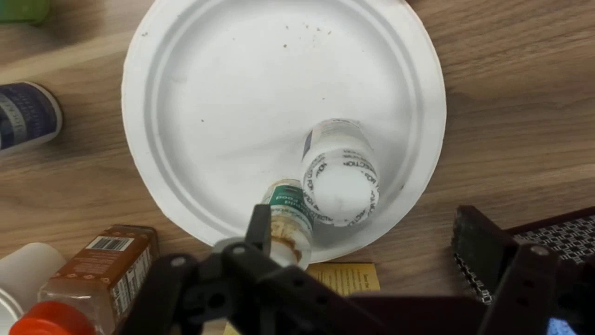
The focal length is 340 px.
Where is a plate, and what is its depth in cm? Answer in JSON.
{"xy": [247, 69], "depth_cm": 23.7}
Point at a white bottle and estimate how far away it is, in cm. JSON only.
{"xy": [340, 182], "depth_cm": 17.5}
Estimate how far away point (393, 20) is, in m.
0.207
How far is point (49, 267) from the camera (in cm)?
29.4
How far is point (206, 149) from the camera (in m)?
0.261
